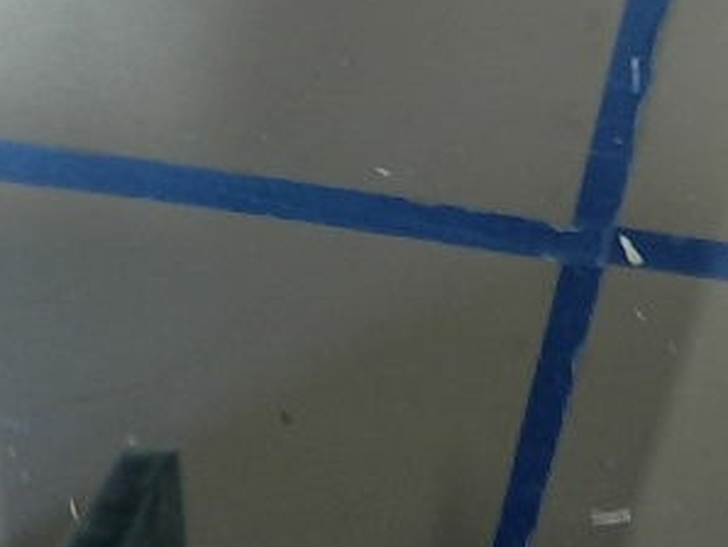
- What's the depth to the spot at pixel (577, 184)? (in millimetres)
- The spot at pixel (577, 184) sits about 242 millimetres away.
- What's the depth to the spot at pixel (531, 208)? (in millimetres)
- The spot at pixel (531, 208) sits about 247 millimetres away.
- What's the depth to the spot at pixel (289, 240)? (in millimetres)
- The spot at pixel (289, 240) sits about 256 millimetres away.
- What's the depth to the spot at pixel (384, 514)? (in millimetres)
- The spot at pixel (384, 514) sits about 295 millimetres away.
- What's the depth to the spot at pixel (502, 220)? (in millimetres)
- The spot at pixel (502, 220) sits about 249 millimetres away.
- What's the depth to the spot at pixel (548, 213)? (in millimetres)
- The spot at pixel (548, 213) sits about 247 millimetres away.
